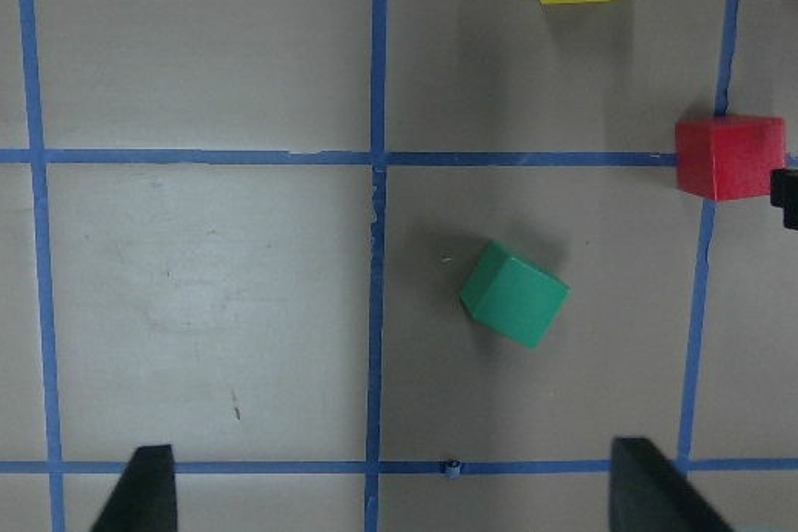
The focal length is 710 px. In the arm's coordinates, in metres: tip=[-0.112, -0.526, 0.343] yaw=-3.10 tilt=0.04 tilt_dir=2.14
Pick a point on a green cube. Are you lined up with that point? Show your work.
Green cube: at (509, 294)
Spot straight below the gripper: (342, 209)
Error right in the image ≈ 0.107 m
Error up in the image ≈ -0.051 m
Image right, in the arm's axes = (cos(yaw), sin(yaw)) = (cos(-3.10), sin(-3.10)) = (-0.999, -0.042)
Image up, in the arm's axes = (-sin(yaw), cos(yaw)) = (0.042, -0.999)
Move = error right * image right + error up * image up = 0.107 * (-0.999, -0.042) + (-0.051) * (0.042, -0.999) = (-0.109, 0.046) m
New position = tip + move = (-0.112, -0.526) + (-0.109, 0.046) = (-0.221, -0.480) m
Length of the move = sqrt((-0.109)^2 + 0.046^2) = 0.118 m
Lined up (within 0.02 m)? 0.118 >= 0.02, so no
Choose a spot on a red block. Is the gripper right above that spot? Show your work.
Red block: at (729, 156)
Spot straight below the gripper: (342, 209)
Error right in the image ≈ 0.248 m
Error up in the image ≈ 0.037 m
Image right, in the arm's axes = (cos(yaw), sin(yaw)) = (cos(-3.10), sin(-3.10)) = (-0.999, -0.042)
Image up, in the arm's axes = (-sin(yaw), cos(yaw)) = (0.042, -0.999)
Move = error right * image right + error up * image up = 0.248 * (-0.999, -0.042) + 0.037 * (0.042, -0.999) = (-0.246, -0.047) m
New position = tip + move = (-0.112, -0.526) + (-0.246, -0.047) = (-0.358, -0.573) m
Length of the move = sqrt((-0.246)^2 + (-0.047)^2) = 0.250 m
Lined up (within 0.02 m)? 0.250 >= 0.02, so no
